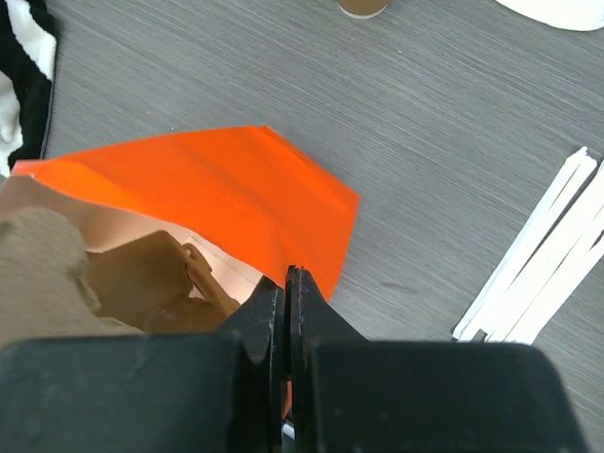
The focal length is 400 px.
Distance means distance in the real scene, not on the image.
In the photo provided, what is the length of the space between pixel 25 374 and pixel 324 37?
471 mm

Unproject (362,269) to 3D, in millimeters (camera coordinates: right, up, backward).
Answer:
(65, -47, -438)

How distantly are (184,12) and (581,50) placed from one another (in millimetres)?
436

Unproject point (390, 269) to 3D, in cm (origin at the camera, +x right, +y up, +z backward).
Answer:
(9.6, -4.7, -43.5)

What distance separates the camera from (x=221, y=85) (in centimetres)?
45.5

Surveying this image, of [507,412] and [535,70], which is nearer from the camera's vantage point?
[507,412]

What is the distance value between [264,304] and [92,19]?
51.3 cm

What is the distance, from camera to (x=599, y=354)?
41.4 centimetres

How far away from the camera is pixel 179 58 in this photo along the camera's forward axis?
46.0 cm

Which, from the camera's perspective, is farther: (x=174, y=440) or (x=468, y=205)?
(x=468, y=205)

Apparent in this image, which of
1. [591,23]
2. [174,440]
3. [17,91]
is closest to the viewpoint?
[174,440]

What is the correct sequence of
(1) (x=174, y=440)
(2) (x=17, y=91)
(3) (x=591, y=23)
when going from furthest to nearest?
(2) (x=17, y=91)
(3) (x=591, y=23)
(1) (x=174, y=440)

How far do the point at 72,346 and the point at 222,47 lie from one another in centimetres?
47.8

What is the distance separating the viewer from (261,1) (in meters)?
0.453

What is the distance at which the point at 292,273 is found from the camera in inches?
5.23

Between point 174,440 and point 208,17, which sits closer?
point 174,440

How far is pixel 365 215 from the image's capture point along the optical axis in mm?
438

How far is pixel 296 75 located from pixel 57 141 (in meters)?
0.294

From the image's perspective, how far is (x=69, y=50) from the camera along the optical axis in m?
0.472

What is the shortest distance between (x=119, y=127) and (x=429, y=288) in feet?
1.296

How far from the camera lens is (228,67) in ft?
1.491

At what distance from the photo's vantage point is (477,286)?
42.6 cm

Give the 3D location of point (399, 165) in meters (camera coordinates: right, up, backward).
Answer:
(0.105, 0.065, -0.436)
